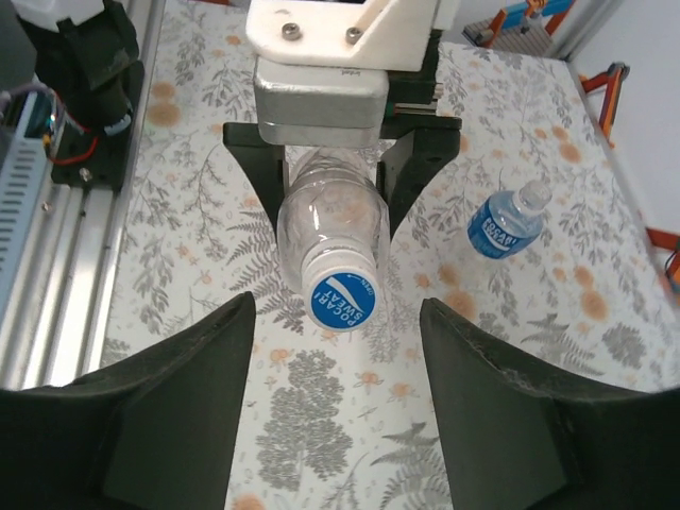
1. Sweeping the cap near (x=343, y=289) closer to the blue-label bottle near (x=502, y=223): fingers go on which side of the cap near (x=343, y=289), left or right, in the camera view? Answer in JSON.
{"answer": "left"}
2. If you stood facing the lens, would the cap near (x=343, y=289) be on your right compared to the blue-label bottle near (x=502, y=223)? Answer in JSON.
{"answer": "yes"}
